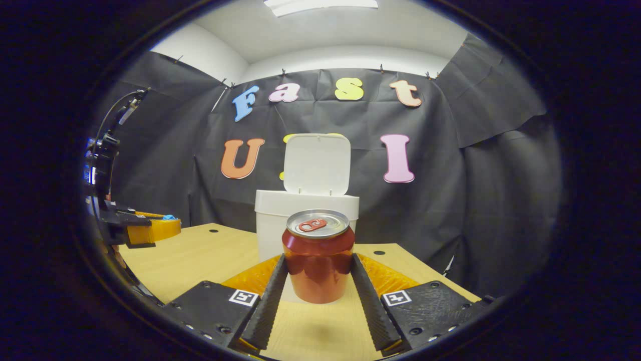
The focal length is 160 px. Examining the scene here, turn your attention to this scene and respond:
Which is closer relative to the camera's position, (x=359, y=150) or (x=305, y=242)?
(x=305, y=242)

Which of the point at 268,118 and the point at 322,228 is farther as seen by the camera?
the point at 268,118

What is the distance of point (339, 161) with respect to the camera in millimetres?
466

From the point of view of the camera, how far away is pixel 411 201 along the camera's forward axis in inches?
29.64

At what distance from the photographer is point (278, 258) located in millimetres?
126

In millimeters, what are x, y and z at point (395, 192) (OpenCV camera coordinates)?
(376, 40, 769)

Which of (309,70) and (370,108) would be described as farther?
(309,70)

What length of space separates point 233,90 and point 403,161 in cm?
152.0

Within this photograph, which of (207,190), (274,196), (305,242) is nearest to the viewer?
(305,242)

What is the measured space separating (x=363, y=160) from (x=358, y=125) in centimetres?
25.1

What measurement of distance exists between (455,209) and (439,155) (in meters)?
0.37

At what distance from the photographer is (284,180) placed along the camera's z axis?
1.587ft

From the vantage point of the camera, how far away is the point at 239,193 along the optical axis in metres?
0.89

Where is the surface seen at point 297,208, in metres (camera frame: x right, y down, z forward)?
(-0.045, 0.046, 0.275)

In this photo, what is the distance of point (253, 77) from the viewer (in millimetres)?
1077

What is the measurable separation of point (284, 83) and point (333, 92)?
41.5 cm

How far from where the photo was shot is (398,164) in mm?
768

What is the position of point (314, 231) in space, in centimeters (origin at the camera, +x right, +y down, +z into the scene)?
(-0.6, 3.8, 11.3)

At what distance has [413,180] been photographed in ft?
2.47

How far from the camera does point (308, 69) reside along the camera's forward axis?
966 millimetres

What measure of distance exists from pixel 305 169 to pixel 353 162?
0.43 m

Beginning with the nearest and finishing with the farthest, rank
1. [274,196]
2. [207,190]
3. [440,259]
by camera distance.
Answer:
[274,196] < [440,259] < [207,190]

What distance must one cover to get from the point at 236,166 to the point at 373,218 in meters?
0.89
